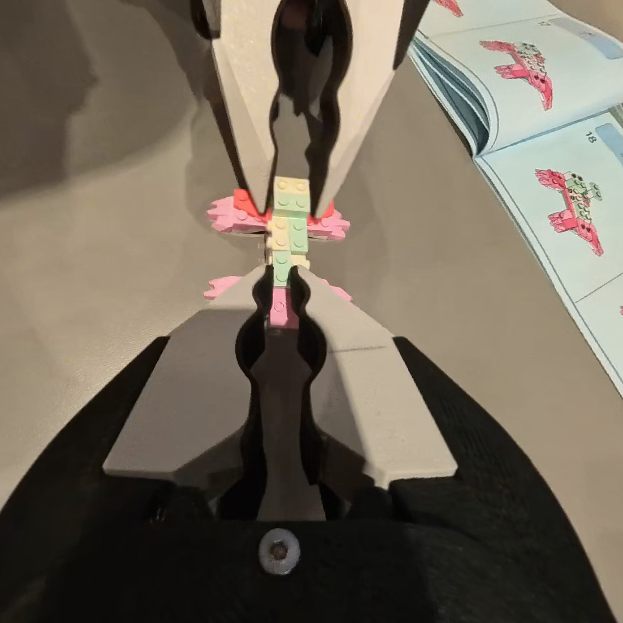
Is pixel (41, 442) in front of pixel (501, 64), as seen from the camera?
Answer: yes
Along the viewing direction, how far away is pixel (117, 248)?
Answer: 0.154 metres
Let me know the depth of pixel (359, 512).
Answer: 0.060 metres
What is the depth value of pixel (172, 131)?
Answer: 0.174 metres
Tell which is farther away: pixel (283, 225) or pixel (463, 482).
Answer: pixel (283, 225)
Between pixel (283, 225) and pixel (359, 512), what's the distance?
Answer: 0.121 metres
